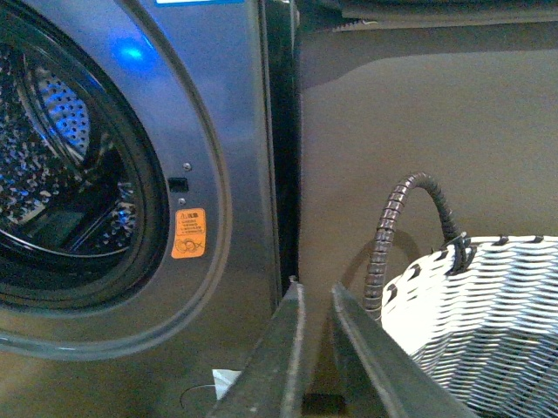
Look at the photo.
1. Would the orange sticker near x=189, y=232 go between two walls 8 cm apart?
Yep
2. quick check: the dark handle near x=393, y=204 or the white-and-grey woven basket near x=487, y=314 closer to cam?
The dark handle
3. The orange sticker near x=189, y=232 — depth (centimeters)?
Approximately 35.4 cm
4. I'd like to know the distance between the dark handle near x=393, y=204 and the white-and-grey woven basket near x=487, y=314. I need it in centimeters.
Approximately 22.5 cm
